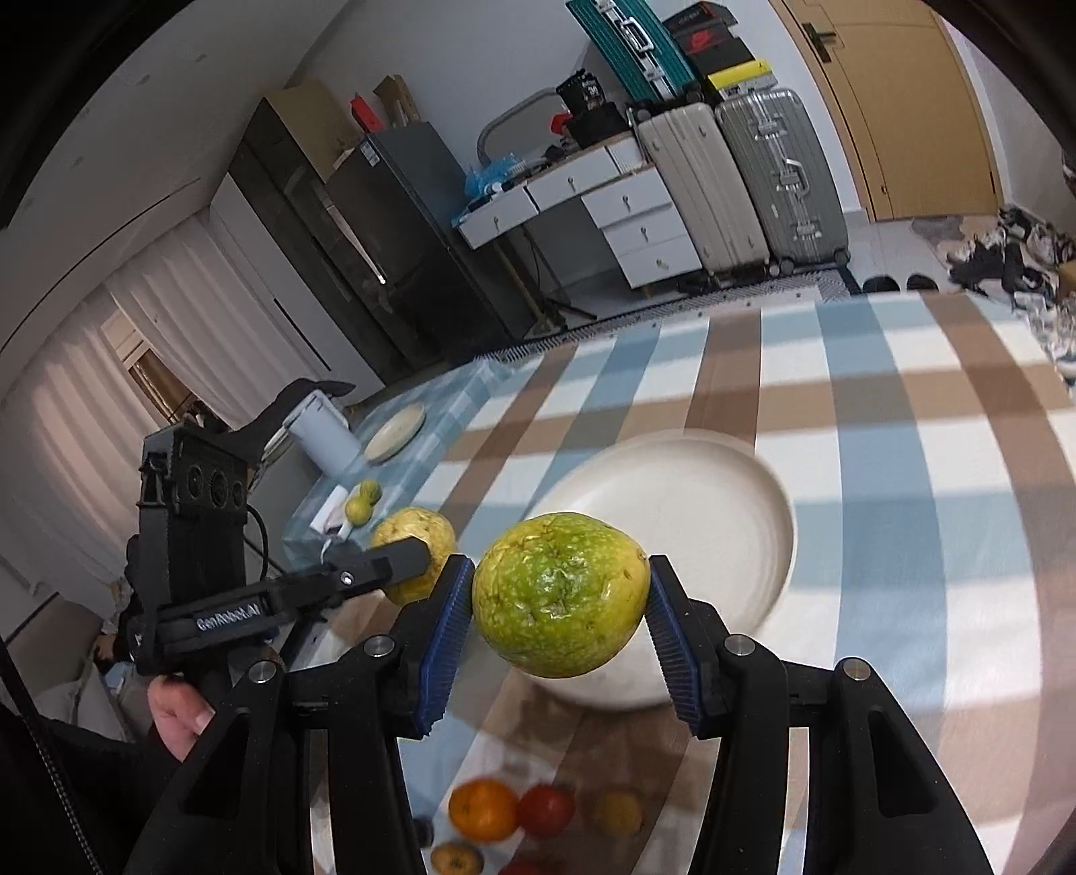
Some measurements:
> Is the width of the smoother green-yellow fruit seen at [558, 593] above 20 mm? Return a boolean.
True
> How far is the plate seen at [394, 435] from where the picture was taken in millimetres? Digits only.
950
